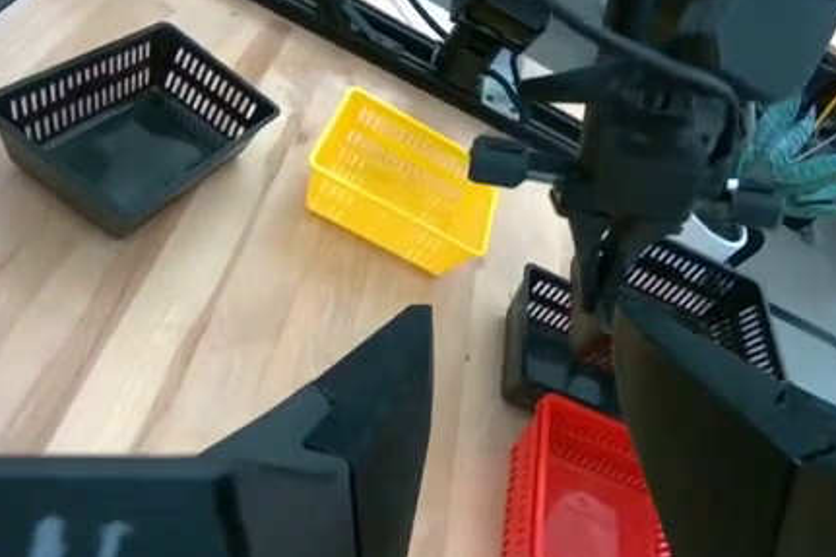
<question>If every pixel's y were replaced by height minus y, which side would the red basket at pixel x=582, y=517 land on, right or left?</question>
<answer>right</answer>
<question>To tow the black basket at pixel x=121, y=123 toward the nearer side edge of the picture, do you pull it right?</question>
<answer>no</answer>
